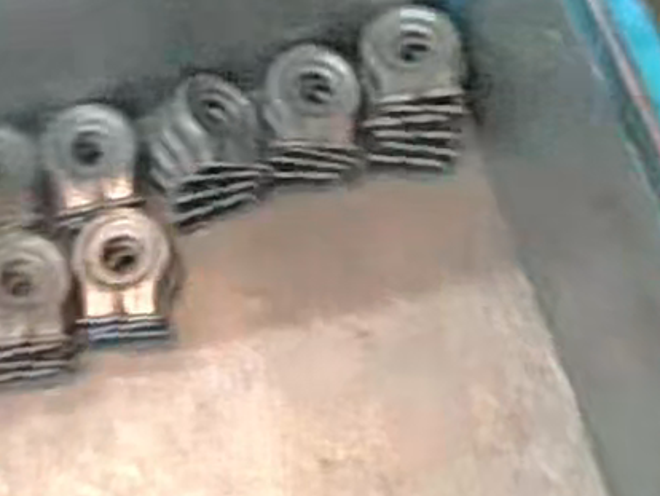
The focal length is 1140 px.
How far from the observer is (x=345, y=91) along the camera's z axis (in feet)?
3.814

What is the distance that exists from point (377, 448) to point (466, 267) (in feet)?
0.689

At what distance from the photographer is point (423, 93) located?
3.765 feet

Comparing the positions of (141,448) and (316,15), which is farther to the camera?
(316,15)

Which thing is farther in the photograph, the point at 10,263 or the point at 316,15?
the point at 316,15

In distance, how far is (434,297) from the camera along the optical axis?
1.149m

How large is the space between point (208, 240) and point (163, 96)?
0.156 m

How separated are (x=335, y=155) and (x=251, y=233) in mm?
117

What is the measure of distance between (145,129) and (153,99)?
33mm

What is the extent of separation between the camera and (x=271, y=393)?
3.602 feet

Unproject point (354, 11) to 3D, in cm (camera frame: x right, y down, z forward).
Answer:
(2.6, -24.7, 119.2)

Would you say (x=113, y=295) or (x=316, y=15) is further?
(x=316, y=15)

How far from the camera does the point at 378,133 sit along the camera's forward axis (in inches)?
45.21

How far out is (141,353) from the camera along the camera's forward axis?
1093 millimetres

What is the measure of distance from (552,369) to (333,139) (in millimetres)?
309

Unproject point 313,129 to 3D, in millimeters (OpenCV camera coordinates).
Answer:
(-17, -119, 1145)

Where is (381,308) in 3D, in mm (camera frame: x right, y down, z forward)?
(51, 60, 1140)

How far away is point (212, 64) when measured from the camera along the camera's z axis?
1165mm

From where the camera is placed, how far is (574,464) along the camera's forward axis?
3.501 ft

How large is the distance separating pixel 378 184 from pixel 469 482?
1.002ft

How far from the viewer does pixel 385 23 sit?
3.841 ft
